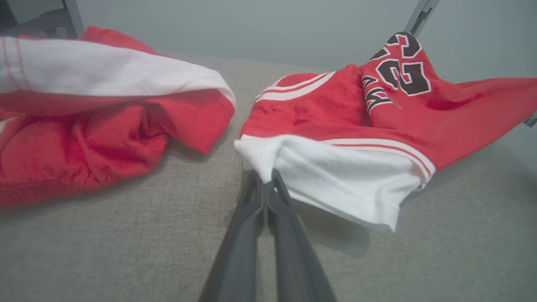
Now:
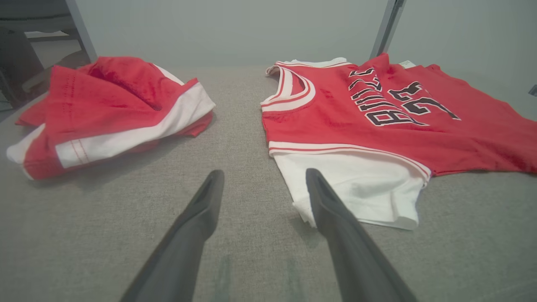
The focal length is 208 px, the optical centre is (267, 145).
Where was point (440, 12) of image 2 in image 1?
[460, 32]
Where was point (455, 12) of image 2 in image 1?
[474, 34]
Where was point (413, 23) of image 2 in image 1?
[431, 39]
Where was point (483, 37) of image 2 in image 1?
[492, 64]
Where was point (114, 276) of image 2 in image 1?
out of view
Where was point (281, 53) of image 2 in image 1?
[293, 49]
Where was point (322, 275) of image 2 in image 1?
out of view
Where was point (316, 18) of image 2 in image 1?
[337, 17]
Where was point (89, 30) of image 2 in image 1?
out of view
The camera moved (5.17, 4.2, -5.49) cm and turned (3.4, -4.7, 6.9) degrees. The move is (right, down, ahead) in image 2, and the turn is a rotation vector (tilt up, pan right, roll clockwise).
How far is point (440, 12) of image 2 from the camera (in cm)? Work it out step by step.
Same point in image 1: (460, 32)
Lens distortion: too large to triangulate
Estimated depth ≈ 69.4 cm
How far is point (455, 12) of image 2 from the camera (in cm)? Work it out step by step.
Same point in image 1: (474, 34)
Lens distortion: too large to triangulate
Estimated depth ≈ 69.6 cm
